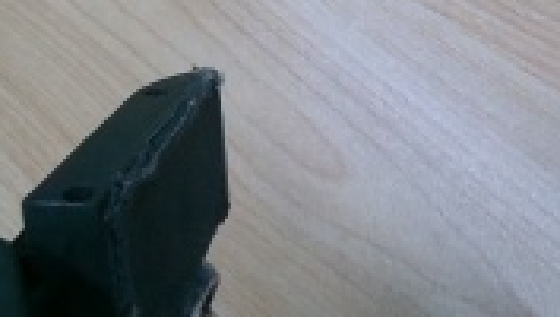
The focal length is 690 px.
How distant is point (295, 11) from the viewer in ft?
0.555

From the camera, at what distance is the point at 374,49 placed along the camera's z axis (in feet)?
0.529

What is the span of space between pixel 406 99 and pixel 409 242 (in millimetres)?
34

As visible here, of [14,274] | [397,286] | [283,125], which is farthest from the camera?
[283,125]

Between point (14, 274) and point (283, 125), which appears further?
point (283, 125)

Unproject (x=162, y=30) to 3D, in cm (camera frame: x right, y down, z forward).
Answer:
(-2.8, -3.1, 17.1)

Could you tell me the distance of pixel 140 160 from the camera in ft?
0.255

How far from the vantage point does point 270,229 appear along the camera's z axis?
0.143 meters

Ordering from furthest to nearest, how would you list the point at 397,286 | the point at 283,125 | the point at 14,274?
1. the point at 283,125
2. the point at 397,286
3. the point at 14,274

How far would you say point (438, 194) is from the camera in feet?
0.464

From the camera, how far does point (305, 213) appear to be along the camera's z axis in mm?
143

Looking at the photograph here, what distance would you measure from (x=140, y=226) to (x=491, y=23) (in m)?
0.114

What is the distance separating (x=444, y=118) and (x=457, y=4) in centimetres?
3.4

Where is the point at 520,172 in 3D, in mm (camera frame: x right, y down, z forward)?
(51, 3, 141)

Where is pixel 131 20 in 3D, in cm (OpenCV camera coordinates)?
(-3.5, -3.4, 17.4)

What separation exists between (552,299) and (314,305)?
4.5 cm

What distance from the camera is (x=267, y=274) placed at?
0.455 ft

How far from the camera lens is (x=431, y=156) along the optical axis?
146mm

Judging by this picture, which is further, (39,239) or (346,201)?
(346,201)

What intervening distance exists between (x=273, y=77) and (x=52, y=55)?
0.053 meters

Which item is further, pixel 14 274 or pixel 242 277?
pixel 242 277

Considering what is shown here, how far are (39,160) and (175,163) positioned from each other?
8.3 cm

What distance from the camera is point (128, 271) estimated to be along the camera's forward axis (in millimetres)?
73
